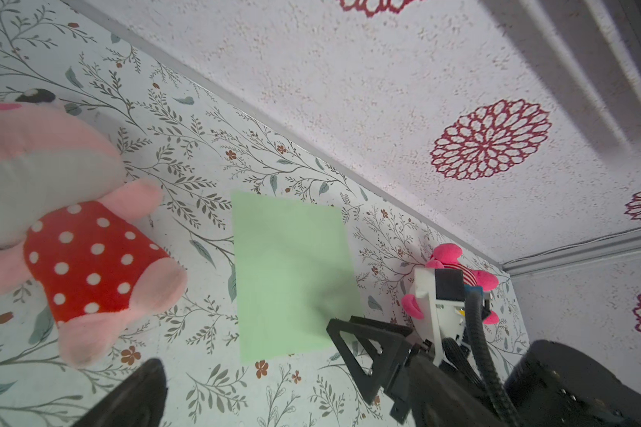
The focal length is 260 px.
If the gripper and the red-dotted plush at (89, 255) were listed in the camera's left-to-right order, would the red-dotted plush come first?
A: no B: yes
B
Suppose a robot must pull the pink plush toy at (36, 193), not push it, so it lines up with the image centre. Which side of the pink plush toy should the gripper hold, right or left?
A: left B: right
B
As the camera sees it, are both 'the gripper isn't right of the red-dotted plush' and 'the red-dotted plush isn't left of the gripper' true?
A: yes B: no
B
